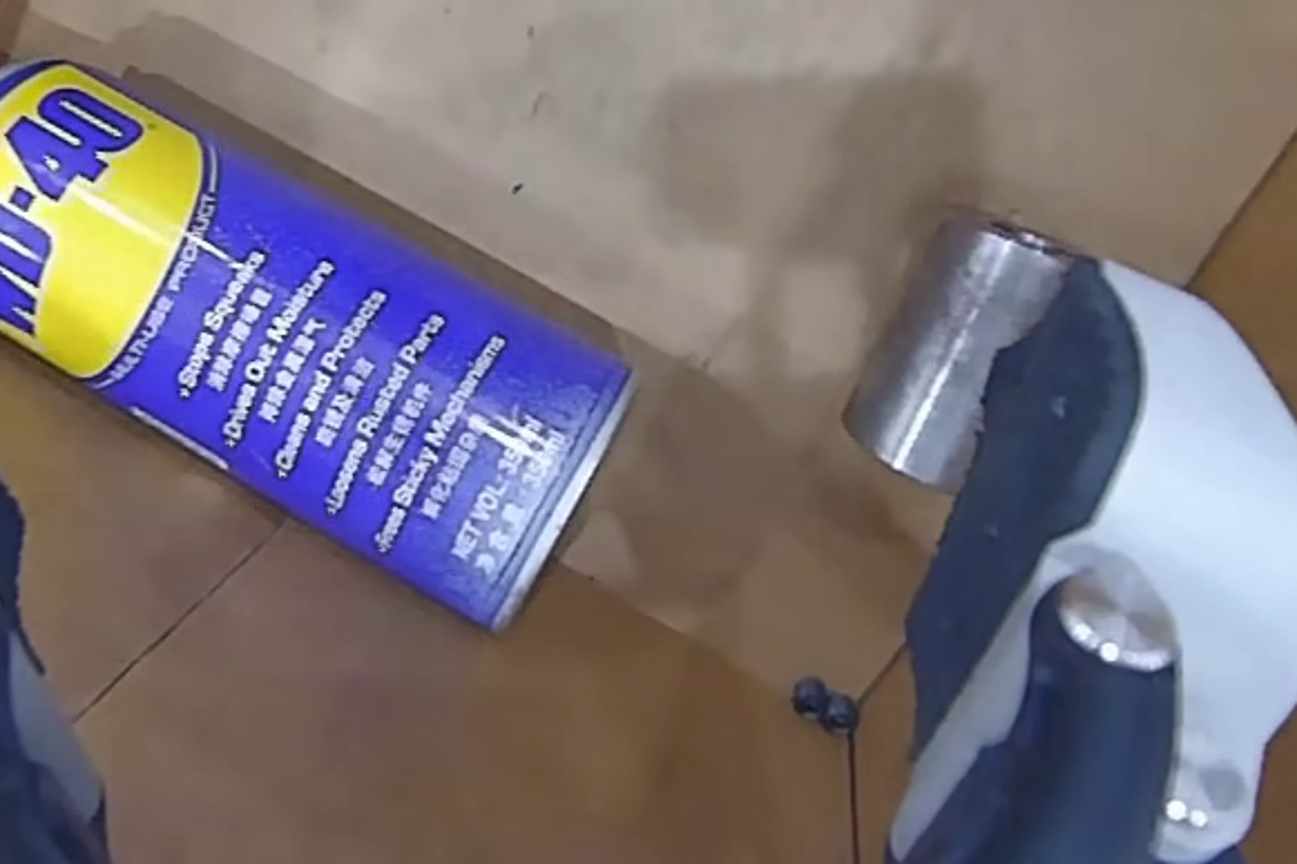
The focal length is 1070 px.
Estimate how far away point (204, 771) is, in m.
0.171
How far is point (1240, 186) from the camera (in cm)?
21.5
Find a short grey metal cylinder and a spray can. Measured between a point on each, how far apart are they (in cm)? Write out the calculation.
Short grey metal cylinder: at (987, 277), depth ≈ 20.0 cm
Spray can: at (402, 407), depth ≈ 20.8 cm
Gap in the image plane ≈ 11.4 cm
Depth gap = 20.8 - 20.0 = 0.8 cm
Distance = √(gap in the image plane² + depth gap²) = √(11.4² + 0.8²) = 11.4 cm
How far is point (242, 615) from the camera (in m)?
0.206
